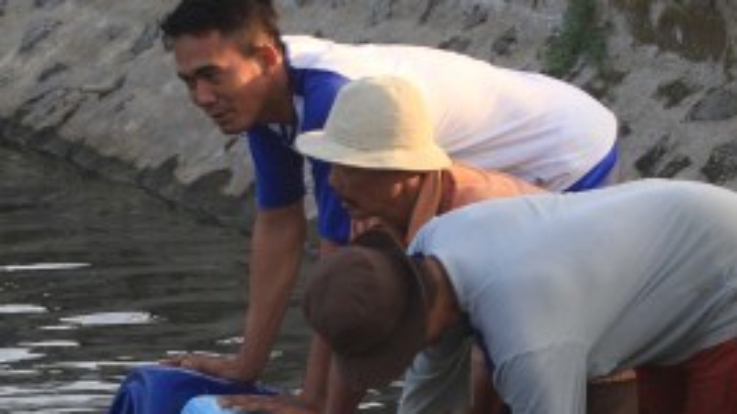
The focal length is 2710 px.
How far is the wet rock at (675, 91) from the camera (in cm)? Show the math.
Edges: (664, 106), (692, 85)
Actual size ≈ 13.8 cm
Size in pixels = √((692 - 664)² + (106 - 85)²) = 35 px
Distance = focal length × actual size / size in pixels = 2710 × 13.8 / 35 = 1068.5 cm
